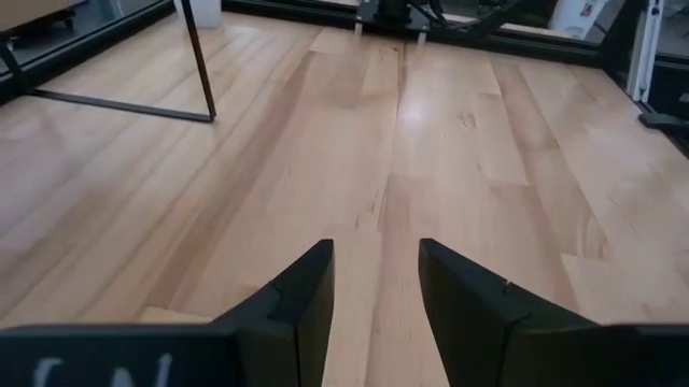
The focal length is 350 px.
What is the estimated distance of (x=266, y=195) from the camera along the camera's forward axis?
291 millimetres

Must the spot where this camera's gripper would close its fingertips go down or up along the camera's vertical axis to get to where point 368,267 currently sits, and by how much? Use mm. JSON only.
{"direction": "down", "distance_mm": 30}

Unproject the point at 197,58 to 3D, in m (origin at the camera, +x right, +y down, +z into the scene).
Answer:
(-0.135, -0.126, 0.312)

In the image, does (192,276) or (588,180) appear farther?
(588,180)

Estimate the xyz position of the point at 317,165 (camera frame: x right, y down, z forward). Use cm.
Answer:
(-2.8, -3.1, 32.5)

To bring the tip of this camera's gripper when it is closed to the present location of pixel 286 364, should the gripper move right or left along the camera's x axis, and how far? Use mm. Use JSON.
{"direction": "left", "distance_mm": 19}

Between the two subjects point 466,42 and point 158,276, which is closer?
point 158,276

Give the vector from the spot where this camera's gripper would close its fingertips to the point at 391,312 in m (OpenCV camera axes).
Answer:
(0.018, 0.055, 0.115)

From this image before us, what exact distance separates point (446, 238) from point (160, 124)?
0.30 metres

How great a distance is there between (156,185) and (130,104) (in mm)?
140

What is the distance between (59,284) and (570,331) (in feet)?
0.90

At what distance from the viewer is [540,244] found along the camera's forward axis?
0.28m

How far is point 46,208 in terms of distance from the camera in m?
0.26

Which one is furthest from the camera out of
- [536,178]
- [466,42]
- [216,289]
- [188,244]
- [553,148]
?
[466,42]

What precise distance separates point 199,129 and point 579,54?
23.90 inches

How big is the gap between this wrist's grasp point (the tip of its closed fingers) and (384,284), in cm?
13.6

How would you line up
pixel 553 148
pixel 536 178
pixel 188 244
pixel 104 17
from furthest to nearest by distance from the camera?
1. pixel 104 17
2. pixel 553 148
3. pixel 536 178
4. pixel 188 244

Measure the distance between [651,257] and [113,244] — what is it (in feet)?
1.35

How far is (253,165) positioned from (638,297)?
321mm

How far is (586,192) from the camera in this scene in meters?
0.33

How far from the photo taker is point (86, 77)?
40.2 centimetres

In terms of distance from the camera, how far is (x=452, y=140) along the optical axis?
378mm

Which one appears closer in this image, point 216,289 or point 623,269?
point 216,289

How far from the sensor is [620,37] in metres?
0.55

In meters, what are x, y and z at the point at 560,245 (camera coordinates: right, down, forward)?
(0.172, 0.039, 0.280)

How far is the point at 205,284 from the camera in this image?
22.6cm

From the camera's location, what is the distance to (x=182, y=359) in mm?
35
